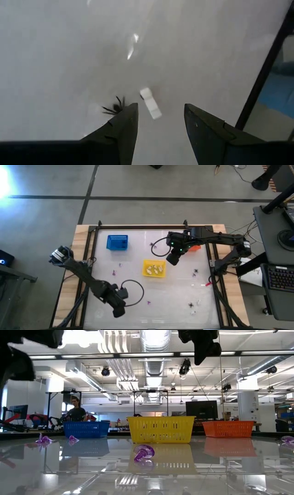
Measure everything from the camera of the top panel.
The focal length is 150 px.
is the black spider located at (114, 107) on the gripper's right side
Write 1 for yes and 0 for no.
0

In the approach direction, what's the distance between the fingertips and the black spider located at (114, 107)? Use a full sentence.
The forward distance from the fingertips along the tool axis to the black spider located at (114, 107) is 4.7 cm.

